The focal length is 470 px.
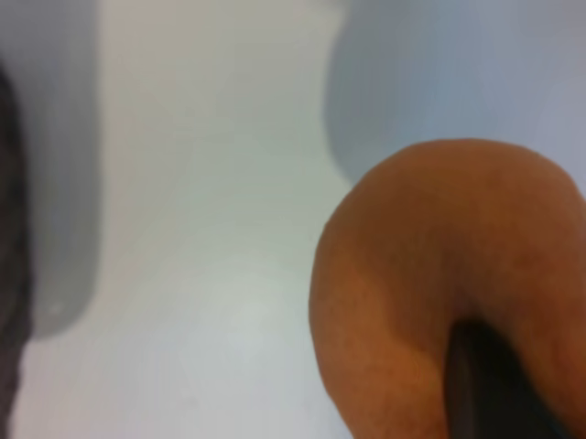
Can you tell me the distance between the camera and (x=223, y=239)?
20.3 centimetres

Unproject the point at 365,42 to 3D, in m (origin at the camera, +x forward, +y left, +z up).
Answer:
(0.177, -0.026, 0.063)

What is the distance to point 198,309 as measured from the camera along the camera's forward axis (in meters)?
0.214

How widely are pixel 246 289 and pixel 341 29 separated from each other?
0.379 ft

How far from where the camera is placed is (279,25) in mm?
173

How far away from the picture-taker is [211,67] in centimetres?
17.6

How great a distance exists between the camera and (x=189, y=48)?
0.174m

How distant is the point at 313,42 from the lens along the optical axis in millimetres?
175

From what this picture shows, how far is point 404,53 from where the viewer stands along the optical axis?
0.179 meters

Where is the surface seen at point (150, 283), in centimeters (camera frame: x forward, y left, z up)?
(21.1, 6.5, -3.3)

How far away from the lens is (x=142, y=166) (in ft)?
0.635

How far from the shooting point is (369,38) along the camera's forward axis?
0.177 metres

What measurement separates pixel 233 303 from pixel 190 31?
0.115 metres

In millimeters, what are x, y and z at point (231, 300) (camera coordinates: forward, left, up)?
(212, 29, -41)
